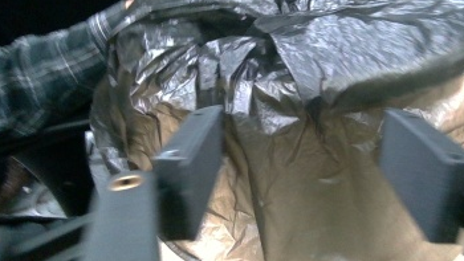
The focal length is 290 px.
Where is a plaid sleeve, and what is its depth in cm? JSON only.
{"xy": [49, 68], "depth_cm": 39.6}
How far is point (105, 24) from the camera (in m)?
0.375
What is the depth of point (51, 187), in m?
0.486
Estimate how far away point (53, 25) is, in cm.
108.0
